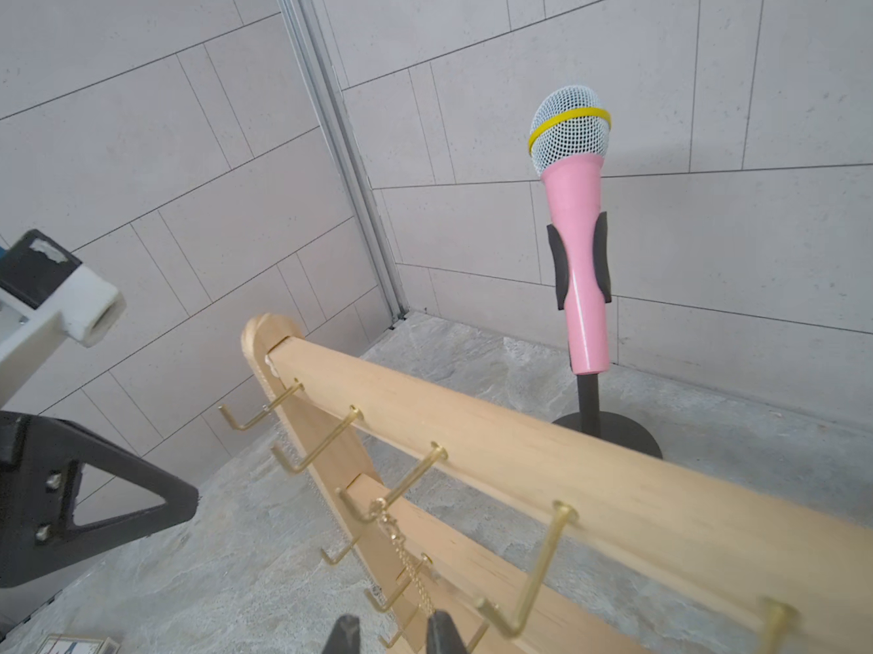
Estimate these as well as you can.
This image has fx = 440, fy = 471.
1. Is the hook at x=564, y=513 in the direction the gripper goes when it moves left in the camera image?
no
2. If the camera moved only as far as the pink microphone at x=569, y=123 is away, would it still fall short of the hook at x=564, y=513?
no
